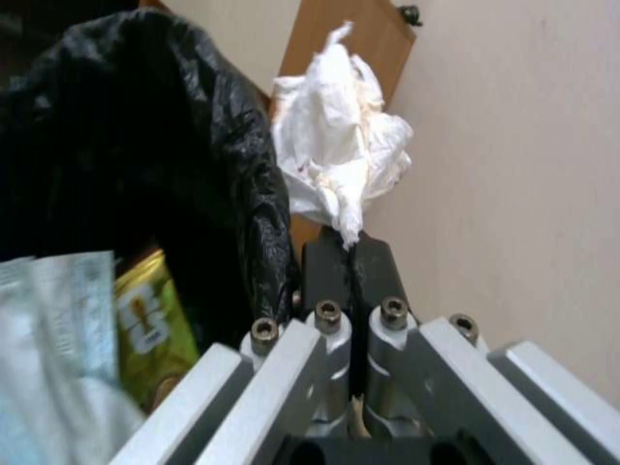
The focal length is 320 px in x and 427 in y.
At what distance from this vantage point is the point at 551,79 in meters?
0.56

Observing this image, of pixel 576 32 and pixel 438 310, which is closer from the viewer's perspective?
pixel 576 32

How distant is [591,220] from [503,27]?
30.7 centimetres

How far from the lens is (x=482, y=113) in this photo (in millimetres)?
634

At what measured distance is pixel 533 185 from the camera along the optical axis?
588 millimetres

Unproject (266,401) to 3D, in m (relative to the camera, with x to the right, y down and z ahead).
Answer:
(-0.009, 0.026, 0.065)

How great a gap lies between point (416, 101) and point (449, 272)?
29.8 cm

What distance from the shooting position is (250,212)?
0.13 meters

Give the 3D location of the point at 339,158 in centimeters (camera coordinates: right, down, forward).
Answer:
(1.2, -2.2, 12.7)

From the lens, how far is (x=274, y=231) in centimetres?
12.3

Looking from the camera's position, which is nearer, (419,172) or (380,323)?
(380,323)

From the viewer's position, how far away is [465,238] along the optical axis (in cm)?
66.8

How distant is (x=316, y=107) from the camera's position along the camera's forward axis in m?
0.13

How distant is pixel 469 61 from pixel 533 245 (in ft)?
0.98

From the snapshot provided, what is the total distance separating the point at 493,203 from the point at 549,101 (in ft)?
0.53

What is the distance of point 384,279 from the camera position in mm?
106

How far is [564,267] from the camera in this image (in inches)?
22.29

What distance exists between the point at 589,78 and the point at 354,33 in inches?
16.14

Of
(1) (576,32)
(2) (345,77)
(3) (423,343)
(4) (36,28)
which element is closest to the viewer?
(3) (423,343)

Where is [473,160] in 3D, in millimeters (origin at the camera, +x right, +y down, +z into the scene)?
(337, -113, 649)

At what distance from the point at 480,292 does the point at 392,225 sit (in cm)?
22.0

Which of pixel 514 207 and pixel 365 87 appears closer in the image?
pixel 365 87

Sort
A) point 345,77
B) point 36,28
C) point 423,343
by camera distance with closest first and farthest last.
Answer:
point 423,343 < point 345,77 < point 36,28
